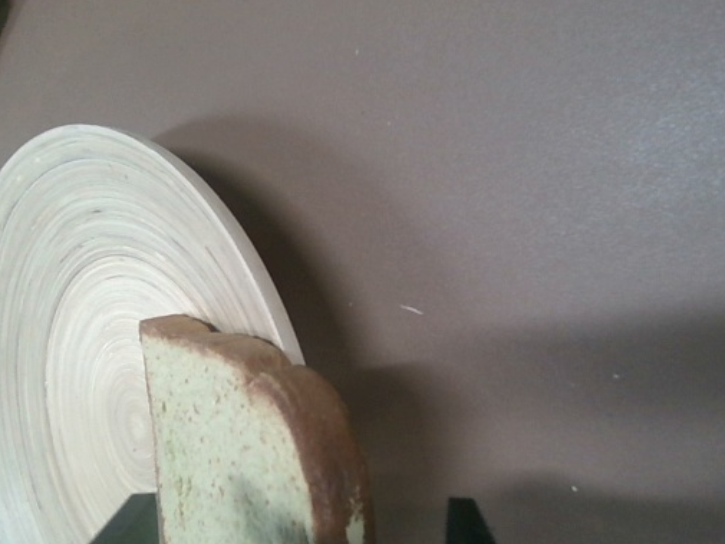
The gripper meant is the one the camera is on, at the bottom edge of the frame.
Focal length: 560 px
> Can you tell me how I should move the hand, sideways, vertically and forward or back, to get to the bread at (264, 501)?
Left by 13 mm / up by 3 mm / forward by 6 mm.
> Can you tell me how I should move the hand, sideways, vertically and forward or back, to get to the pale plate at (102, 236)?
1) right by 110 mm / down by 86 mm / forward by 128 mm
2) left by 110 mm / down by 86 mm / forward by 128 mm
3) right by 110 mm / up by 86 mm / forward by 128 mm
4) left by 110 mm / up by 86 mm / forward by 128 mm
4)
